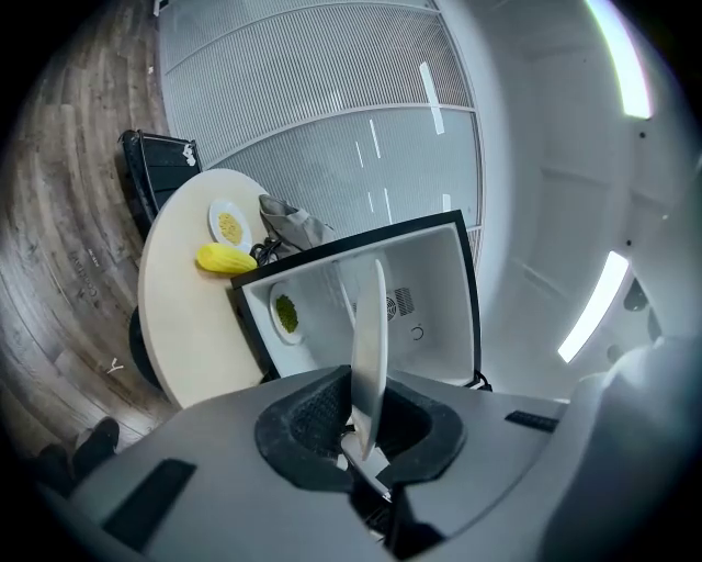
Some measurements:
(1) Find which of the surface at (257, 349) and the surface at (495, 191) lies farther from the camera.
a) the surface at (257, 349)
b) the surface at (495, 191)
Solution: b
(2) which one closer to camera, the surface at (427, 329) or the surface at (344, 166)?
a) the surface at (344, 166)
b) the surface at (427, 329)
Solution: b
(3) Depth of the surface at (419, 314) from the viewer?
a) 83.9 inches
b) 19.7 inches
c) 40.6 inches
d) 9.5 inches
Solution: b
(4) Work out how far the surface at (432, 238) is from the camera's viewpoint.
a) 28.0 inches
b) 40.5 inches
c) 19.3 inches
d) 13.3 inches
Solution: d
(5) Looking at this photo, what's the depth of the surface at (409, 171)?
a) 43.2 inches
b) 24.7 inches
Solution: a
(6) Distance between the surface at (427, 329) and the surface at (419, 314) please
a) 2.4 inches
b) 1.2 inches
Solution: a
